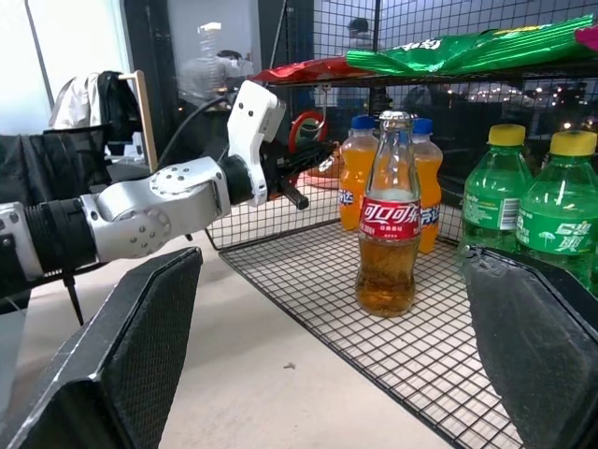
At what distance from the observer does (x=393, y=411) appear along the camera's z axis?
0.790 feet

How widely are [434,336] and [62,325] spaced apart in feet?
1.069

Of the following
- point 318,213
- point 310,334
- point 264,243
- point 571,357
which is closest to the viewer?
point 571,357

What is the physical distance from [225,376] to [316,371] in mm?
68

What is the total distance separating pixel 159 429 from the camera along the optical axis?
0.070 meters

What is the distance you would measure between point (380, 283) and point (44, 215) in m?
0.279

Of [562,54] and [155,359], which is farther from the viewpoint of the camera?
[562,54]

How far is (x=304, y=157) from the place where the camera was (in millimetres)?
388

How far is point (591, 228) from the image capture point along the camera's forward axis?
28.3cm

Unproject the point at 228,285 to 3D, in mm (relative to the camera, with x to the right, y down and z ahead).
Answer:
(-68, 65, 390)

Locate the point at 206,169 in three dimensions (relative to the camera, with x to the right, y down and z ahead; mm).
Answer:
(-79, -50, 336)

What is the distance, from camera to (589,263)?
29.2 centimetres

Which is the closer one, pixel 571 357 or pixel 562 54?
pixel 571 357

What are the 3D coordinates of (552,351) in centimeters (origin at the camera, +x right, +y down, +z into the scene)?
(4.6, 2.3, 6.5)

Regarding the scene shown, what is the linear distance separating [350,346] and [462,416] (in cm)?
9.5

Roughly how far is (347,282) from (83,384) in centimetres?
35.6

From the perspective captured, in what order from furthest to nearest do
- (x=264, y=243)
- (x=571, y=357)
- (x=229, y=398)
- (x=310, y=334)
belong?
(x=264, y=243), (x=310, y=334), (x=229, y=398), (x=571, y=357)

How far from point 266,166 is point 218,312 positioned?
14.6 cm

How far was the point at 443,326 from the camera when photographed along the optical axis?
1.065ft

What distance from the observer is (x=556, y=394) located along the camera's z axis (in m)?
0.064

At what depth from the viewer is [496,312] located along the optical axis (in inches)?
3.23

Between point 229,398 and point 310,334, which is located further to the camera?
point 310,334

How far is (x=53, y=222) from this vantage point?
275 millimetres
